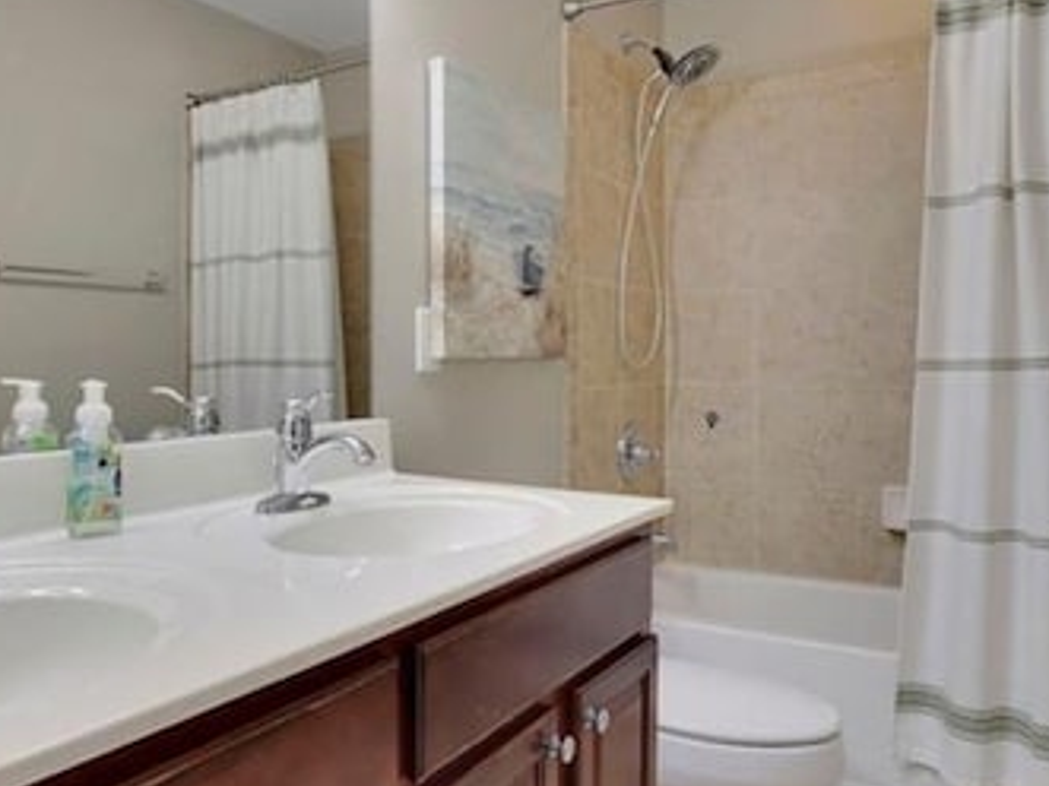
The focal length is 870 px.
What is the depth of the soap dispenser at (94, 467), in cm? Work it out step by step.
Edges: (98, 379), (93, 536)
Real size ≈ 18.8 cm
Size in the image = √((98 - 93)² + (536 - 379)²) = 157 px
Depth = focal length · real size / size in the image = 870 · 18.8 / 157 = 104.2 cm
